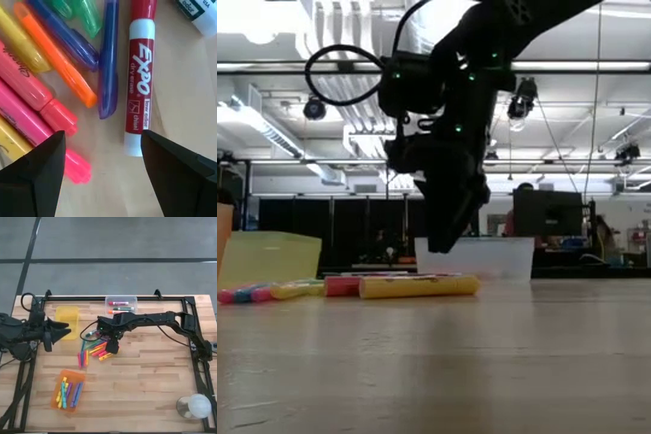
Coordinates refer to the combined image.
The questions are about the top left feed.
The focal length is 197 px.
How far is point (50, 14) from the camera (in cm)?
13.2
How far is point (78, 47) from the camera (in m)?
0.136
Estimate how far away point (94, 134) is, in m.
0.151
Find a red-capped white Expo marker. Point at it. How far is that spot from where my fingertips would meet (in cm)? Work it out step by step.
Where the fingertips would meet: pixel (107, 140), depth ≈ 10.9 cm
Red-capped white Expo marker: pixel (139, 78), depth ≈ 13.2 cm
Forward = object depth - fingertip depth = 13.2 - 10.9 = 2.3 cm
Right of the fingertips ≈ 2.4 cm
Down from the fingertips ≈ -3.8 cm
Total distance = √(forward² + right² + down²) = √(2.3² + 2.4² + (-3.8)²) = 5.0 cm
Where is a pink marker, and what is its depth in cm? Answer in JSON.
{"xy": [17, 114], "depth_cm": 13.4}
